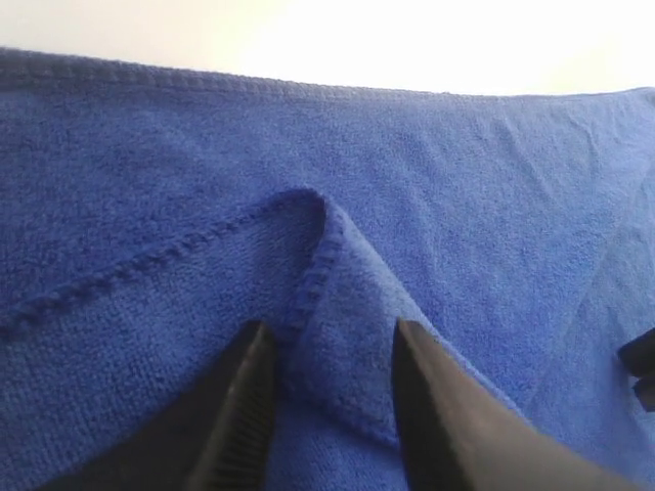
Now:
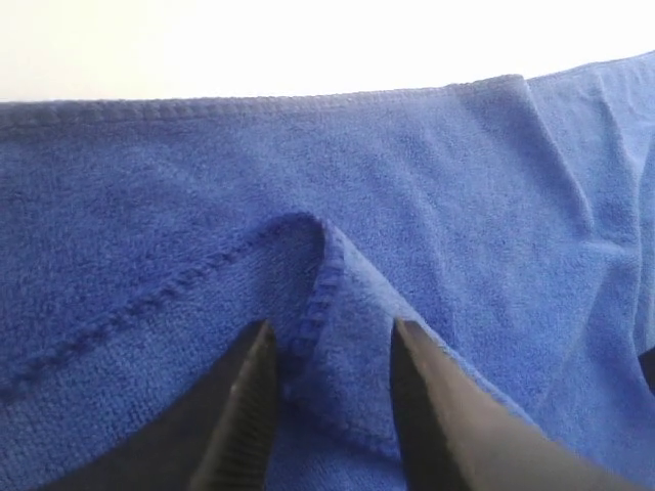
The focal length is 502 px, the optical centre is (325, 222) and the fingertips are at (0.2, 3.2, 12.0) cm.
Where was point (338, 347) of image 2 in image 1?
[333, 321]
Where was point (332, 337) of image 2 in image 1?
[327, 310]
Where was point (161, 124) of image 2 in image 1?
[172, 92]
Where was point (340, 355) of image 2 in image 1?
[335, 329]
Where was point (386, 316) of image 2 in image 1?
[382, 295]
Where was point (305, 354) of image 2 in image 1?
[300, 325]
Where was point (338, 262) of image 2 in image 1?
[337, 237]
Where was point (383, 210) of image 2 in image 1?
[380, 201]
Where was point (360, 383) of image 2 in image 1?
[354, 359]
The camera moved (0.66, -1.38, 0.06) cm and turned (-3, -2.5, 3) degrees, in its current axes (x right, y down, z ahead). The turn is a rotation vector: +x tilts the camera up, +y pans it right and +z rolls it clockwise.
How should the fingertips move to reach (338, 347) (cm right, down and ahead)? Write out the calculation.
Match in image 1: (333, 321)
Lens distortion: small
Without the rotation = (333, 321) rotated by (3, 2.5, -3) degrees = (359, 293)
Parallax in y = 293 - 347 = -54 px
Pixels from centre = 293 - 222 = 71 px
Depth = (focal length * move down - pixels from centre * move ahead) / parallax = (502 * (-1.38) - 71 * 0.06) / (-54) = (-692.76 - 4.26) / (-54) = -697.02 / (-54) = 12.9 cm
Right of the camera = (x - centre x) * depth / focal length = (338 - 325) * 12.9 / 502 = 0.3 cm
Down from the camera = (y - centre y) * depth / focal length = (347 - 222) * 12.9 / 502 = 3.2 cm
Offset = (right, down, depth) - fingertips = (0.3, 3.2, 12.9) - (0.2, 3.2, 12.0) = (0.1, 0.0, 0.9) cm
Would closing now pinch that exact spot? maybe
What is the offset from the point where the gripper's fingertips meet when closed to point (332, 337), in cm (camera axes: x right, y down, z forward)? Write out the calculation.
Match in image 1: (327, 310)
Lens distortion: small
Without the rotation = (327, 310) rotated by (3, 2.5, -3) degrees = (353, 282)
Parallax in y = 282 - 337 = -55 px
Pixels from centre = 282 - 222 = 60 px
Depth = (focal length * move down - pixels from centre * move ahead) / parallax = (502 * (-1.38) - 60 * 0.06) / (-55) = (-692.76 - 3.6) / (-55) = -696.36 / (-55) = 12.7 cm
Right of the camera = (x - centre x) * depth / focal length = (332 - 325) * 12.7 / 502 = 0.2 cm
Down from the camera = (y - centre y) * depth / focal length = (337 - 222) * 12.7 / 502 = 2.9 cm
Offset = (right, down, depth) - fingertips = (0.2, 2.9, 12.7) - (0.2, 3.2, 12.0) = (0.0, -0.3, 0.7) cm
Would closing now pinch that exact spot? maybe
